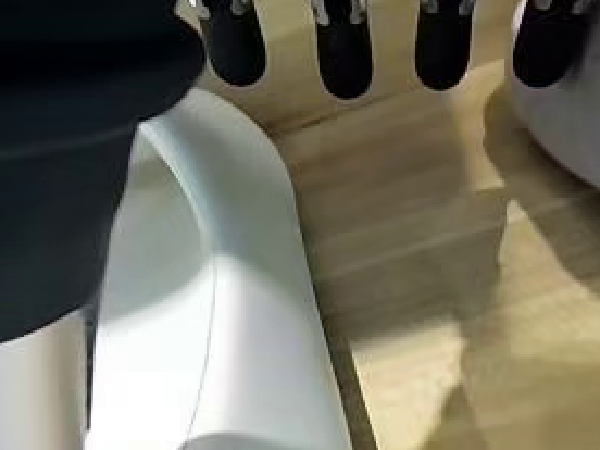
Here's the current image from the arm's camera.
The segment joining the surface at (594, 11) and the surface at (253, 407) has a length of four inches.
From the lens, the surface at (14, 338) is about three inches away.
In camera coordinates, the surface at (9, 344) has a depth of three inches.
The distance of the surface at (268, 431) from the surface at (559, 429) is about two inches.
distance from the surface at (14, 338) to the surface at (251, 340) is roughly three inches
The distance from the camera to the surface at (268, 431) comes out to five inches.
In camera coordinates, the surface at (594, 11) has a depth of five inches.
Seen from the camera, the surface at (253, 407) lies at a depth of five inches.
